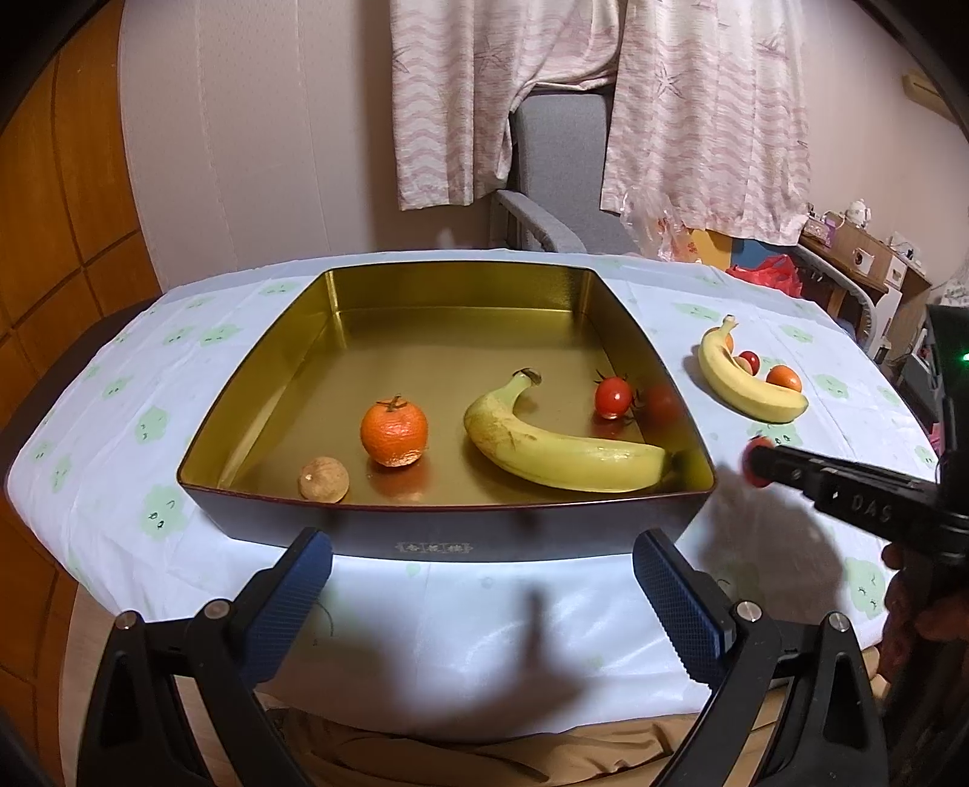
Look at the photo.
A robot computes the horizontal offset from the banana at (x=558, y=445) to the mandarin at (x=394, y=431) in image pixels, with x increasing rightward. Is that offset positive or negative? Negative.
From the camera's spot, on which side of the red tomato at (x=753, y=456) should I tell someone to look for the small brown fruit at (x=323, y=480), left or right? Left.
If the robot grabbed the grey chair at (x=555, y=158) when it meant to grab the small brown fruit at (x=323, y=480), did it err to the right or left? Right.
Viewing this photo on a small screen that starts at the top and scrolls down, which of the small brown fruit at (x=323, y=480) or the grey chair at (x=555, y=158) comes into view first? The grey chair.
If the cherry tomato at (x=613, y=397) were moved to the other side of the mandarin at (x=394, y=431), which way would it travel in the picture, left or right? Left.
